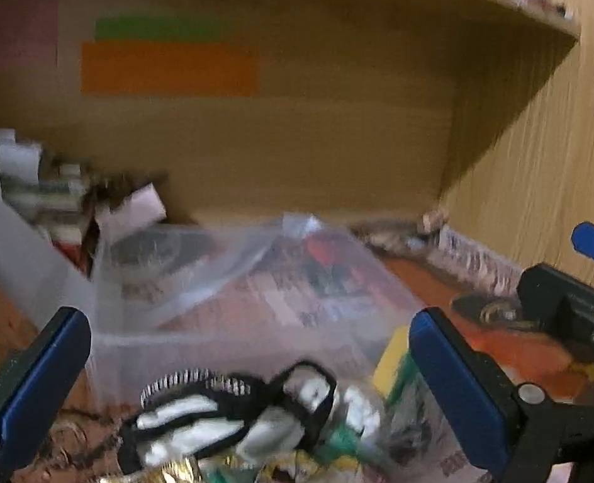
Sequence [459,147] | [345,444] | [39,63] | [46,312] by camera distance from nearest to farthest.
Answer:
1. [345,444]
2. [46,312]
3. [39,63]
4. [459,147]

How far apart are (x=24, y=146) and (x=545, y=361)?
532 mm

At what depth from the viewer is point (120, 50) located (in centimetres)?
35.1

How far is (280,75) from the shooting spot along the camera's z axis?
431mm

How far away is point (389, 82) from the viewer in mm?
486

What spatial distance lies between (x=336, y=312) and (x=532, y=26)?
1.300ft

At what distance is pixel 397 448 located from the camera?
0.681 ft

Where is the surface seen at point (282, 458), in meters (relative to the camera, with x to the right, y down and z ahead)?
(-0.004, 0.121, 0.191)

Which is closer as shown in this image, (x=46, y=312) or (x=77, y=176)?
(x=46, y=312)

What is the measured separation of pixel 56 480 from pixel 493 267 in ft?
1.79

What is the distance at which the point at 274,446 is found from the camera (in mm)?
215

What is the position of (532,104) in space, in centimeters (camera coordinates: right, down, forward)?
(30.4, -16.0, 40.1)

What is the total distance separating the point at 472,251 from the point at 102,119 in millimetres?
527

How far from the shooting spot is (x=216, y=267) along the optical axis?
1.364ft

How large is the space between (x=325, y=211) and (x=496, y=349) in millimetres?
298

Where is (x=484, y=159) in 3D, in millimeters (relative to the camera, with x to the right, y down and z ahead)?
(270, -108, 496)

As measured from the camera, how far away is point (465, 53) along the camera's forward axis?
49.2 cm

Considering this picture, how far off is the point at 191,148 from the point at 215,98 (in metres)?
0.07

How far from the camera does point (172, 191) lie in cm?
44.8

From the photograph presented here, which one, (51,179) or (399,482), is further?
(51,179)

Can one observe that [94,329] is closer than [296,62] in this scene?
Yes

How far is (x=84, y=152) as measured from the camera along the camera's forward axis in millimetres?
386

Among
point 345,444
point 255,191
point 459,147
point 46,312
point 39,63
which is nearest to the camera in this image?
point 345,444
